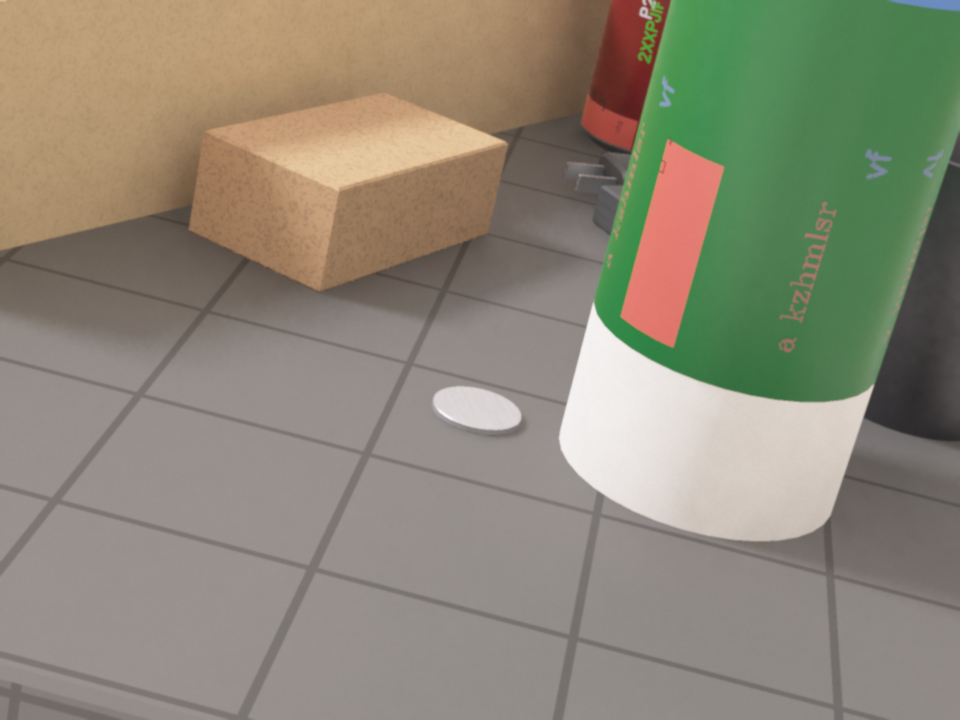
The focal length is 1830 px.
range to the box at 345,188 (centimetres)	54
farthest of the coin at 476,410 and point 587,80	point 587,80
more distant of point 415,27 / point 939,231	point 415,27
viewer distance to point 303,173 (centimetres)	54
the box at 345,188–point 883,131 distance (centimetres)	18
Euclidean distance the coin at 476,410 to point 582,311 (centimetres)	10
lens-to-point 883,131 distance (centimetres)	42
